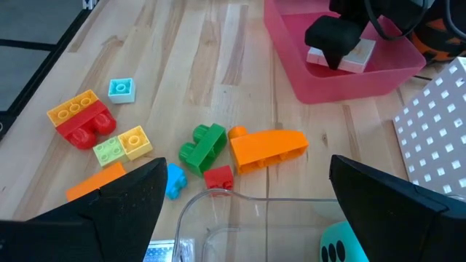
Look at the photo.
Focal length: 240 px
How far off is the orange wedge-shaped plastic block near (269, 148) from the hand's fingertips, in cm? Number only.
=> 19.1
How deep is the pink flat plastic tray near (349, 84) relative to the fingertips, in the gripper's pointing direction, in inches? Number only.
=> 9.6
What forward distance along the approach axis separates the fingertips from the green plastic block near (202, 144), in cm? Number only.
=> 17.4
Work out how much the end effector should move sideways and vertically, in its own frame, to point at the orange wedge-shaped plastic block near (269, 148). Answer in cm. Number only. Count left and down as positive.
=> [-3.5, +7.0]
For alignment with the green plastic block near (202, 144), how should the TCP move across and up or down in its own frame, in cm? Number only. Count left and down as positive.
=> [+4.7, +6.5]
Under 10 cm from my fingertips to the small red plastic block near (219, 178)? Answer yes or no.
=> No
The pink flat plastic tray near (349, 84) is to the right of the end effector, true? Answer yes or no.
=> Yes
